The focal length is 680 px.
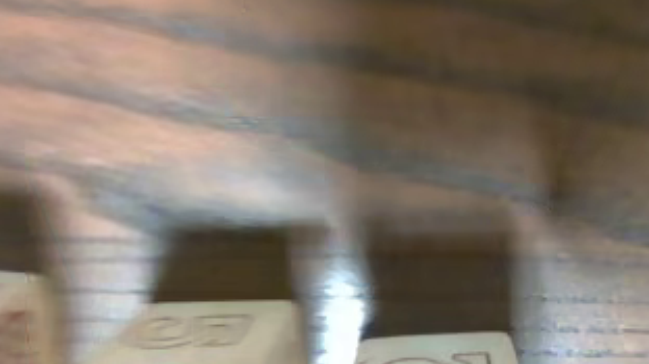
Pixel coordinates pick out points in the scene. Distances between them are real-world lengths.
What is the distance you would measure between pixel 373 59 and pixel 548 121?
0.105 feet

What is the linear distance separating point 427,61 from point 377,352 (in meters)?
0.052

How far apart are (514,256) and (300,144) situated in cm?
4.4

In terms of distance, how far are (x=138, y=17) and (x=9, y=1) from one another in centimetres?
2.2

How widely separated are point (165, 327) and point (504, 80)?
0.239 feet

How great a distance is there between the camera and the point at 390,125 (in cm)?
12.0

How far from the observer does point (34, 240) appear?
13.4 centimetres

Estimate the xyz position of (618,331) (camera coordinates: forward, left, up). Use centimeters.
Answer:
(12.1, -5.6, -2.8)

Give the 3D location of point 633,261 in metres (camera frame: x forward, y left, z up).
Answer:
(0.118, -0.057, -0.014)

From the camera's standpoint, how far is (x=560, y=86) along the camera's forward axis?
0.374 ft

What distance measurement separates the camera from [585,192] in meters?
0.117

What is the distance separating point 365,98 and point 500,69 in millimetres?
24

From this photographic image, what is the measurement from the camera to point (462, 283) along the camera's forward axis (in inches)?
4.85

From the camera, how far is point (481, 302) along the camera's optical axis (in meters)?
0.123

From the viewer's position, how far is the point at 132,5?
122 millimetres

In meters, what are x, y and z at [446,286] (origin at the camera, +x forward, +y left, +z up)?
(0.124, -0.023, -0.019)

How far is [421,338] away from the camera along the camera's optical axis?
12.4cm

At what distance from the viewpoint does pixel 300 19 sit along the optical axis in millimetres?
119
